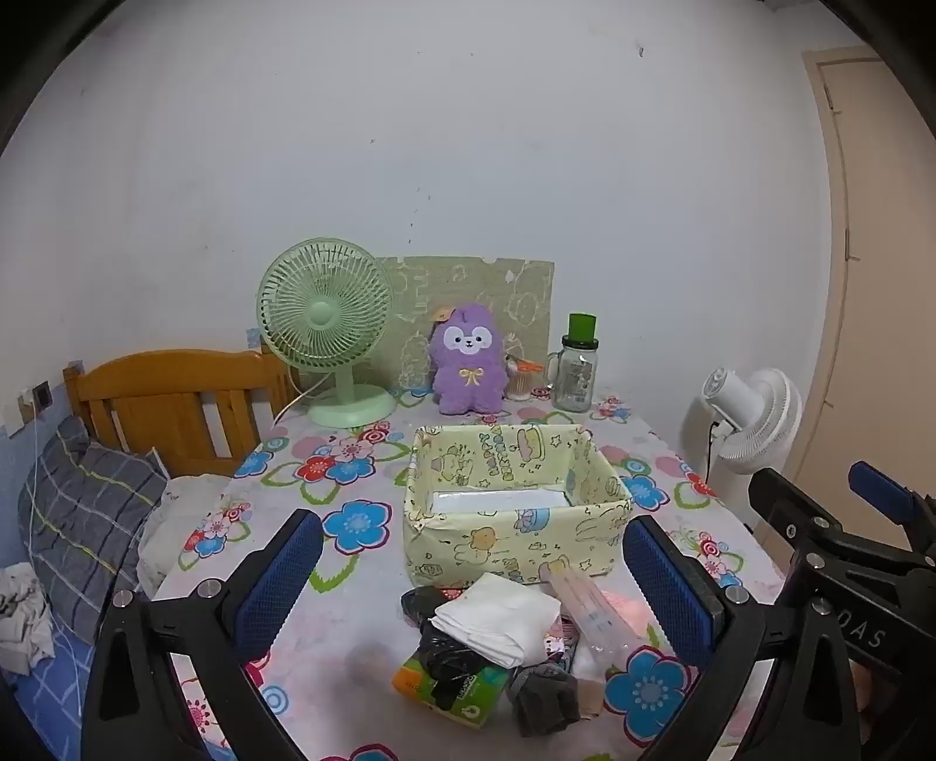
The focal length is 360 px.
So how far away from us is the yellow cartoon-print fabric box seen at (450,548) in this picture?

27.3 cm

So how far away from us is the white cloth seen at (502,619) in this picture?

21.3 cm

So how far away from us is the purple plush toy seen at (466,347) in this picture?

66.0 cm

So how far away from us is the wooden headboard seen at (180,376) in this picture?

67.1 cm

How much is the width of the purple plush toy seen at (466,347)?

12.8 cm

